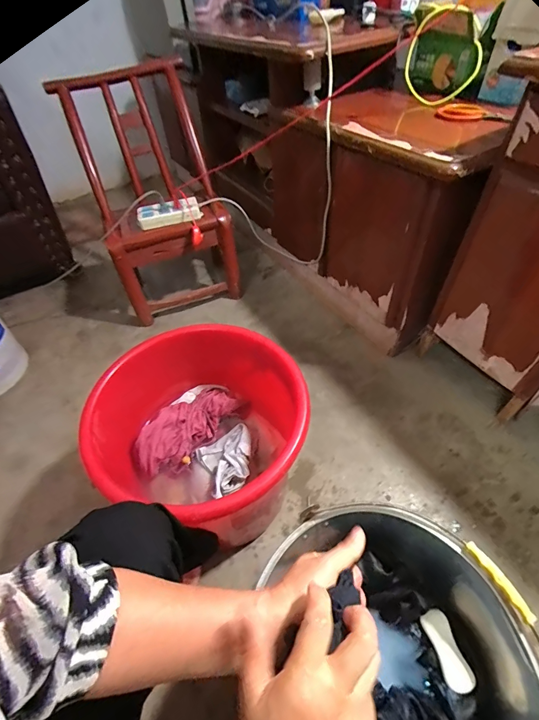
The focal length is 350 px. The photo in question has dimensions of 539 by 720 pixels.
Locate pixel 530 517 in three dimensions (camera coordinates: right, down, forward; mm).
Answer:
(555, 334, 745)

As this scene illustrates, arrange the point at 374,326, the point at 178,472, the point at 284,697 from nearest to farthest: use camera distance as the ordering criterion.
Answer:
the point at 284,697 < the point at 178,472 < the point at 374,326

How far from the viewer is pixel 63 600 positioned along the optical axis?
0.875ft

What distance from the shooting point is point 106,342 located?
1.128 m

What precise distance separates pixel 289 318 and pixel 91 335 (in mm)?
668

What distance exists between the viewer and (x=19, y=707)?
244mm

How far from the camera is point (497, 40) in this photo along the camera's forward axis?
0.739 m

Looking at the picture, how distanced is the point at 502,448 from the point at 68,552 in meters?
0.912

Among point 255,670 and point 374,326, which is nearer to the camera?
point 255,670

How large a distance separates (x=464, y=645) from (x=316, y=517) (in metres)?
0.256

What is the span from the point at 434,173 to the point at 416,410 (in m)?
0.558

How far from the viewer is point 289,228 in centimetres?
133.7

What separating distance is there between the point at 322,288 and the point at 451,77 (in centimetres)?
63.4

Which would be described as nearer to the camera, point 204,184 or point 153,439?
point 153,439

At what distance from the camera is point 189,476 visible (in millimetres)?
674

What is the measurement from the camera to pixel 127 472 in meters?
0.645

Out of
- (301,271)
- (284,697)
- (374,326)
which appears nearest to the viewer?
(284,697)

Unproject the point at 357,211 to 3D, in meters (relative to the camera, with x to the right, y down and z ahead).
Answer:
(0.244, -0.413, 0.975)

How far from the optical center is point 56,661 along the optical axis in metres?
0.247

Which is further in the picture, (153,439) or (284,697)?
(153,439)

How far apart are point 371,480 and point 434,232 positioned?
566mm

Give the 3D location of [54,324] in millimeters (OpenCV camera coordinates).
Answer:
(-743, -123, 1213)

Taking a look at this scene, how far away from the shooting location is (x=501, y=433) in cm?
86.4
